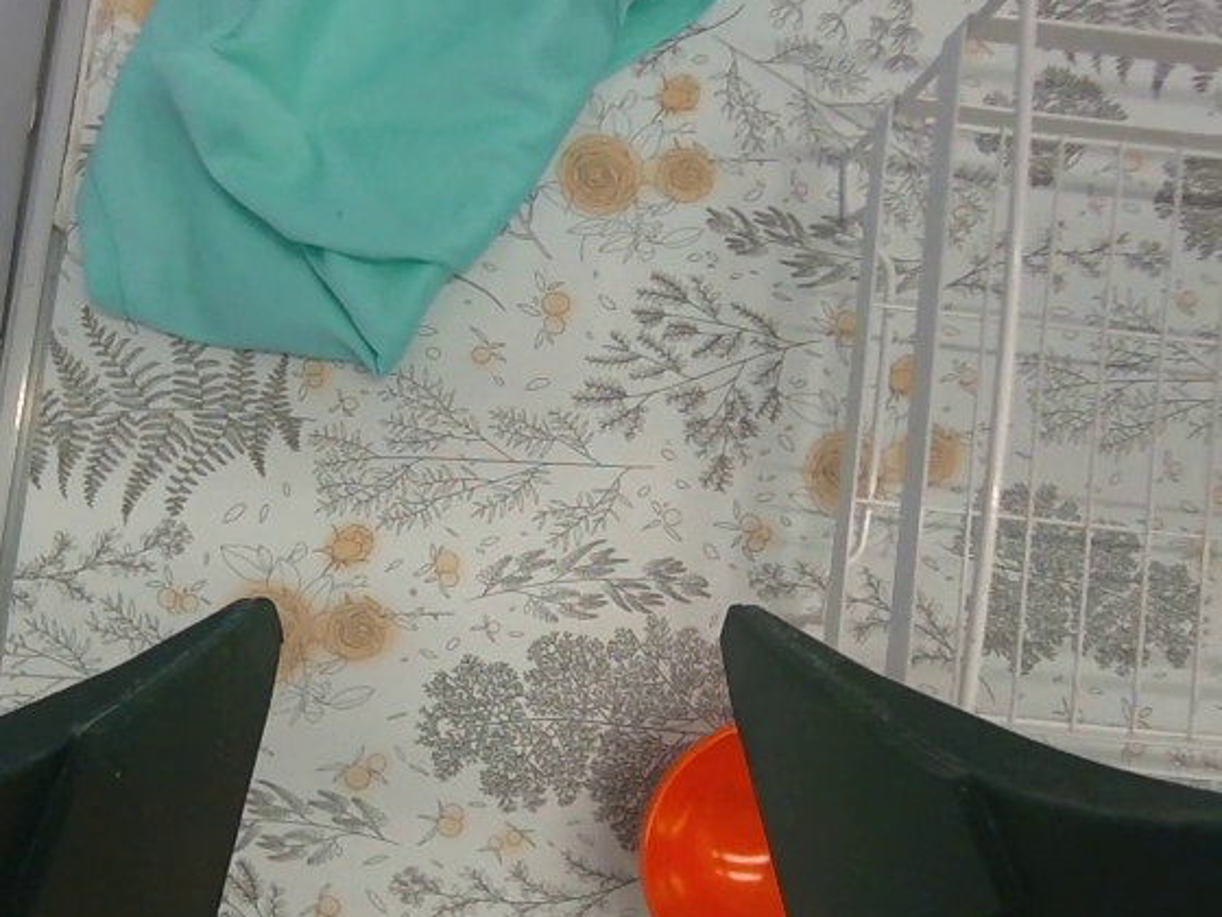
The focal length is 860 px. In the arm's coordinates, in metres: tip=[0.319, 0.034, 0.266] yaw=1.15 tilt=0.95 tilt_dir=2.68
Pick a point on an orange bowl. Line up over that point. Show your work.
Orange bowl: pixel (705, 852)
Where the gripper would land: (473, 595)
Offset right in the picture: about 0.100 m
Offset up in the picture: about -0.109 m
Picture right, in the arm's axes = (cos(yaw), sin(yaw)) = (cos(1.15), sin(1.15)) = (0.408, 0.913)
Picture up, in the arm's axes = (-sin(yaw), cos(yaw)) = (-0.913, 0.408)
Move = offset right * picture right + offset up * picture up = 0.100 * (0.408, 0.913) + (-0.109) * (-0.913, 0.408) = (0.140, 0.047) m
Goal = tip + move = (0.319, 0.034) + (0.140, 0.047) = (0.459, 0.081) m
Length of the move = sqrt(0.140^2 + 0.047^2) = 0.148 m
Lined up before the move (within 0.02 m)? 0.148 >= 0.02, so no
